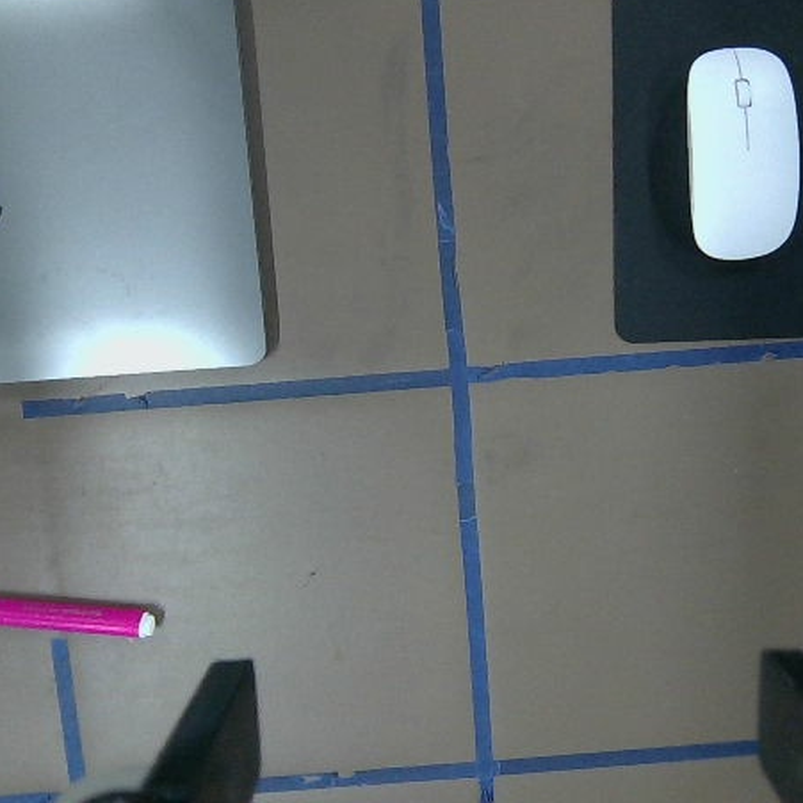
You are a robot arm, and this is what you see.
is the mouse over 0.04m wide yes
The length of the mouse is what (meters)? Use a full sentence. The actual length of the mouse is close to 0.112m.
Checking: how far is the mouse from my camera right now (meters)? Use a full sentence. From where the picture was taken, the mouse is about 0.437m away.
